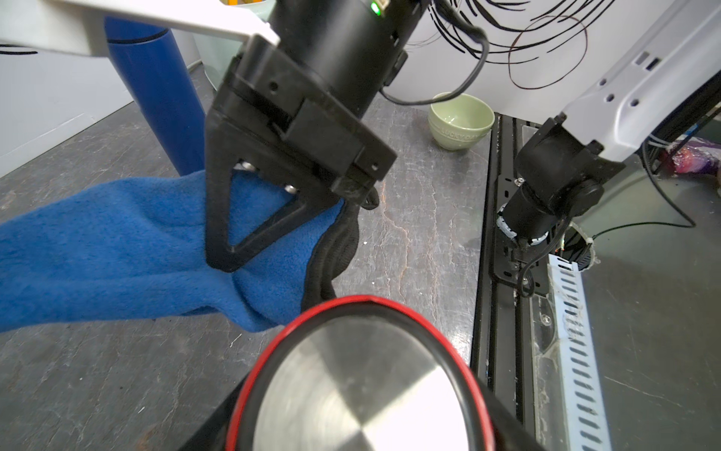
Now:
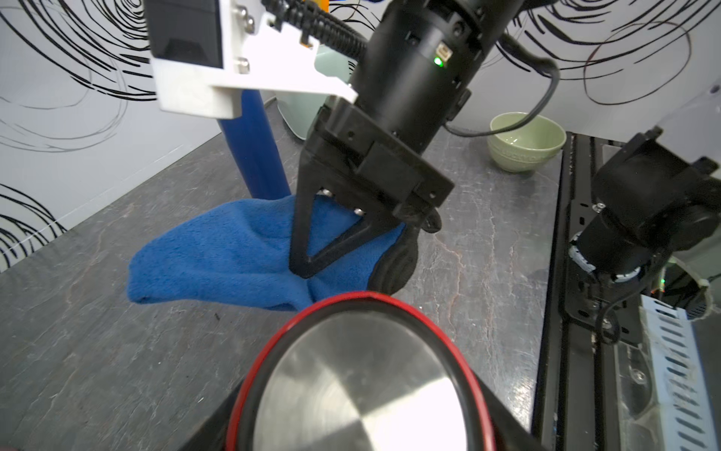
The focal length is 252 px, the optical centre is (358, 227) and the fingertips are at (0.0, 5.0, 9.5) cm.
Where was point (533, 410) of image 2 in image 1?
[470, 360]
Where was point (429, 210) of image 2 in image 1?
[371, 184]
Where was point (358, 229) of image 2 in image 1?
[290, 209]
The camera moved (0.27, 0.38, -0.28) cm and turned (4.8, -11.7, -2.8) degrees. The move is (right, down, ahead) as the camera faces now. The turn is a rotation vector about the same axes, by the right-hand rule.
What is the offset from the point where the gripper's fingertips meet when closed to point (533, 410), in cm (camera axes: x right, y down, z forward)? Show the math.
In image 1: (470, 360)
Lens distortion: small
Without the rotation = (470, 360) rotated by (-4.8, 11.7, 2.8) degrees = (539, 416)
Parallax in x = 539 - 533 = 6 px, too small to triangulate
Depth ≈ 24.2 cm
Right of the camera ≈ 16.9 cm
Down from the camera ≈ 16.5 cm
From the fingertips = (right, down, depth) - fingertips = (16.9, 16.5, 24.2) - (0.0, 5.0, 9.5) = (16.9, 11.5, 14.7) cm
Between the fingers? no
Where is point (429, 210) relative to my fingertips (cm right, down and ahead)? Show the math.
In image 1: (371, 184)
Lens distortion: small
Without the rotation = (371, 184) rotated by (-4.8, 11.7, 2.8) degrees = (425, 206)
Parallax in x = 425 - 429 = -4 px, too small to triangulate
Depth ≈ 12.6 cm
Right of the camera = (x - centre x) * depth / focal length = (429 - 358) * 12.6 / 252 = 3.6 cm
Down from the camera = (y - centre y) * depth / focal length = (210 - 227) * 12.6 / 252 = -0.8 cm
From the fingertips = (right, down, depth) - fingertips = (3.6, -0.8, 12.6) - (0.0, 5.0, 9.5) = (3.6, -5.8, 3.1) cm
Between the fingers? no
